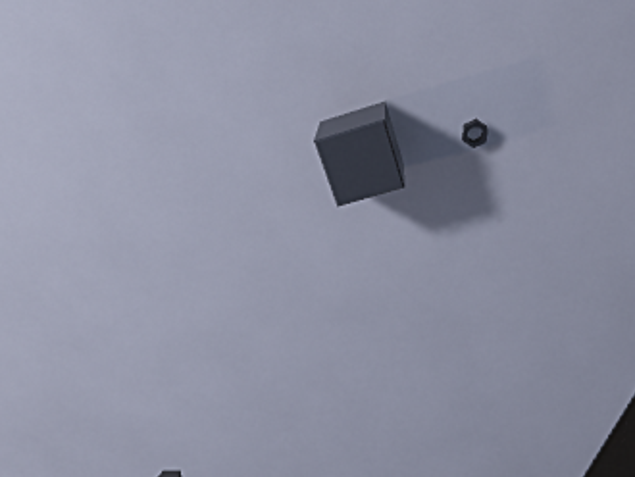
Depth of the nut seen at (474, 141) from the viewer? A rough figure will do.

37 centimeters

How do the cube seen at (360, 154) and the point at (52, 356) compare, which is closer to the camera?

the cube seen at (360, 154)

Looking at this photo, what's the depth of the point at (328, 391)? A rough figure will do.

46 centimeters

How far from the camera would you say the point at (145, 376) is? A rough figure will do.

47 centimeters

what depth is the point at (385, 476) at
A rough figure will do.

49 centimeters

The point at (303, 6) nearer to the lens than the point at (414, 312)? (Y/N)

Y

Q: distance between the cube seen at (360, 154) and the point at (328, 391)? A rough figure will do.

19 centimeters

